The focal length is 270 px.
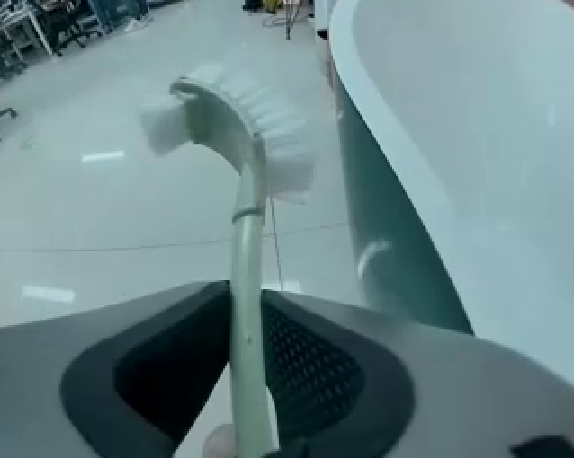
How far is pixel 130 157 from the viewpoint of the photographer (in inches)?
43.69

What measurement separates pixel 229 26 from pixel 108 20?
2138 millimetres

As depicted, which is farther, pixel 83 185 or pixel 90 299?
pixel 83 185

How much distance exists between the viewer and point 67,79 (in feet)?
5.86

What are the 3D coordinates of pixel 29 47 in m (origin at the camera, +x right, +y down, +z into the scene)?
(-4.838, -3.086, 2.932)

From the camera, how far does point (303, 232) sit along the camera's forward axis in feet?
2.85

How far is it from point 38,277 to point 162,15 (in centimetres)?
361.1

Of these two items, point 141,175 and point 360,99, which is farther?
point 141,175

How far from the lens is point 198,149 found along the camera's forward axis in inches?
43.29

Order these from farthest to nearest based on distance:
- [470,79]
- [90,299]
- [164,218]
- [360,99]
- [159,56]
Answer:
[159,56], [164,218], [90,299], [470,79], [360,99]

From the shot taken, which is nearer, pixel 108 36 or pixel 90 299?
pixel 90 299

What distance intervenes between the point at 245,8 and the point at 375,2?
111.55 inches

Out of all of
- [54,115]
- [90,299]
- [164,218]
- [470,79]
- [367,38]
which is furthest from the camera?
[54,115]

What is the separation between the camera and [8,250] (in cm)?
85.2

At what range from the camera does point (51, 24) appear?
194.1 centimetres

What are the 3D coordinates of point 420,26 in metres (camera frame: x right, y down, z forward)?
(0.261, -0.351, 0.386)

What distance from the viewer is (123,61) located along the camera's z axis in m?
1.81

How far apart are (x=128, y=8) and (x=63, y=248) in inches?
129.07

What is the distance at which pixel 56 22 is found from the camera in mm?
1969

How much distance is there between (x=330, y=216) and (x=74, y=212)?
102.2 centimetres

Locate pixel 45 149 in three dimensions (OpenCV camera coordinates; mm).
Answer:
(-1442, -388, 1208)

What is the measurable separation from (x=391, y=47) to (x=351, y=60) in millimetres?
161

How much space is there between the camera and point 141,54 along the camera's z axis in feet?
6.07
